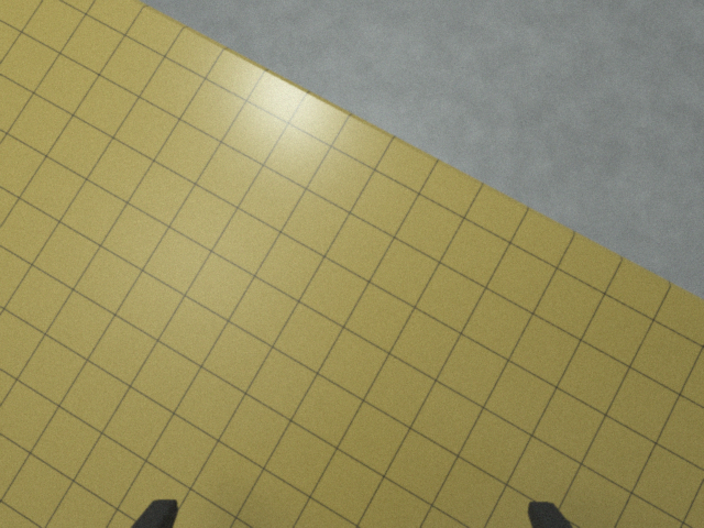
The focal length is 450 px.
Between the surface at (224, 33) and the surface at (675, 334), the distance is 44 inches.
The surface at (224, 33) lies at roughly 40 inches from the camera.
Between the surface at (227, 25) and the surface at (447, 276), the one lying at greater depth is the surface at (227, 25).
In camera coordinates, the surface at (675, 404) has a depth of 5 inches.
